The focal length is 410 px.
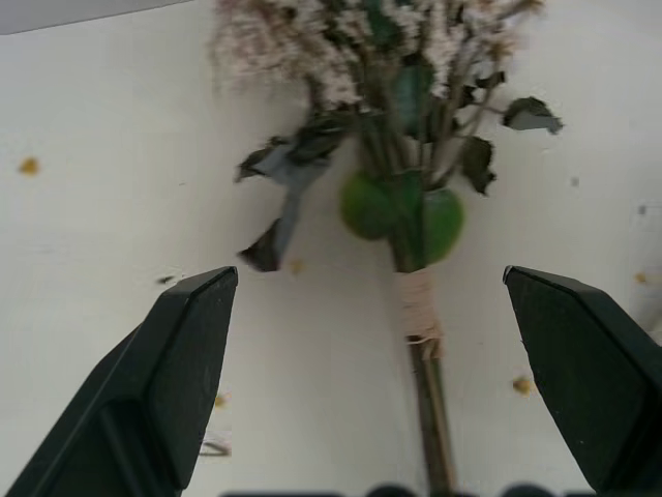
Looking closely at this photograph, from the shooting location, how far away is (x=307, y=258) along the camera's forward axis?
17.4 cm

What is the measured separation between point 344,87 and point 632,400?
0.402 feet

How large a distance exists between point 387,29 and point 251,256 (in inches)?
3.89

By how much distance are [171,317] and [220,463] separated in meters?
0.118

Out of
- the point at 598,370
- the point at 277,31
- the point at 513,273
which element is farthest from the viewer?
the point at 277,31

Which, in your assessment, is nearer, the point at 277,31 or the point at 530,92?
the point at 277,31

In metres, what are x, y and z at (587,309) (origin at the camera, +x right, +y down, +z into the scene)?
(0.046, 0.010, 0.073)

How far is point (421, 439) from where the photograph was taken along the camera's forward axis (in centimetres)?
16.8

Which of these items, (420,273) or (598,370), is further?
(420,273)

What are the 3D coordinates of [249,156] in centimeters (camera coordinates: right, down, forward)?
(-3.4, -4.0, 16.9)

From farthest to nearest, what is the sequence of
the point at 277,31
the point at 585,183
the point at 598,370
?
the point at 585,183 → the point at 277,31 → the point at 598,370

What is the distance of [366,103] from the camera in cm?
14.7

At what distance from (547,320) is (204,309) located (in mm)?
71

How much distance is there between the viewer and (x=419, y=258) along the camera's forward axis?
16.3cm

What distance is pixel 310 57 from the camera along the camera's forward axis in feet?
0.458

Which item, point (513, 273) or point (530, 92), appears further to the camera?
point (530, 92)

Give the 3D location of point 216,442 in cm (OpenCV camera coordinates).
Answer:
(-4.6, 7.6, 16.3)

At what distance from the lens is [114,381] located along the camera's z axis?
0.199ft

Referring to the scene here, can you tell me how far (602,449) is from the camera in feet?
0.223

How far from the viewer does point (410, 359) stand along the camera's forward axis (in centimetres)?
16.4

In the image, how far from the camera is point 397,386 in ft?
0.561

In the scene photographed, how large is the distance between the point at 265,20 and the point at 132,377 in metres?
0.129
